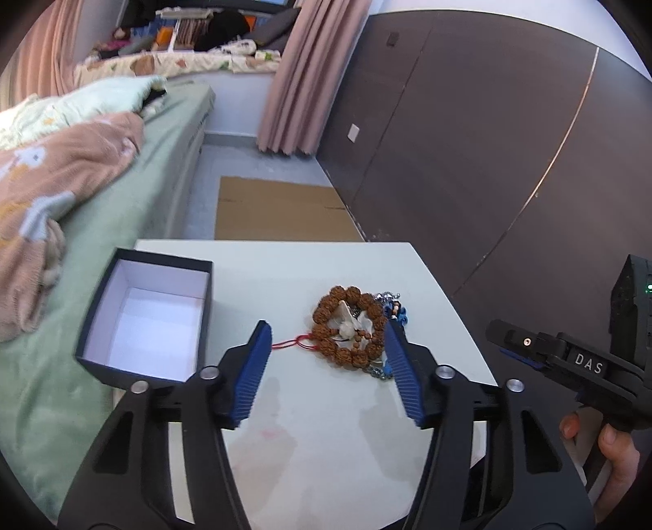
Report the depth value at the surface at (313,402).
Approximately 0.210 metres.

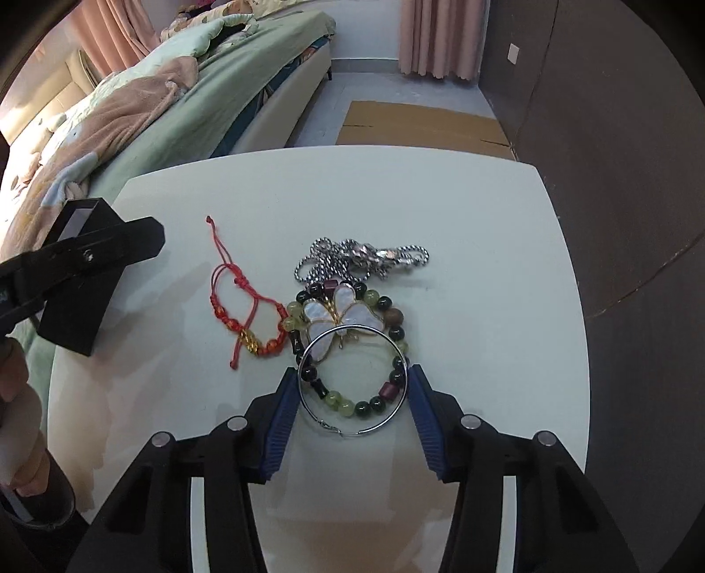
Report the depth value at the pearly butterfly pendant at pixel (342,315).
Approximately 0.137 metres.

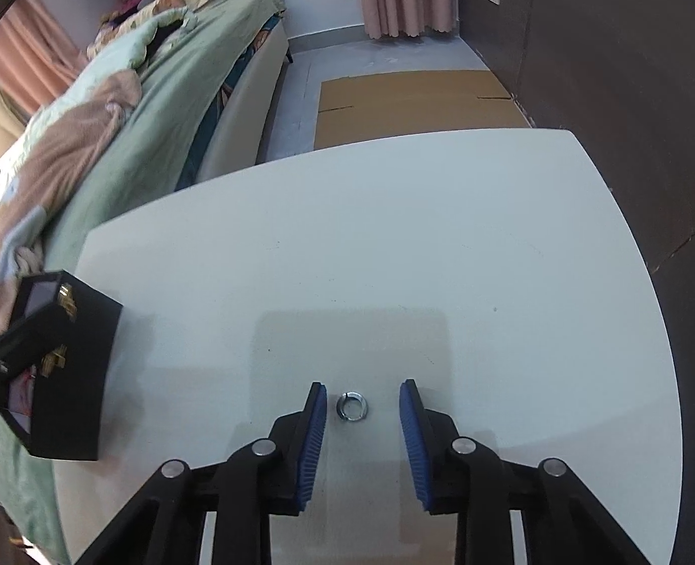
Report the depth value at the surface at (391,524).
Approximately 0.101 metres.

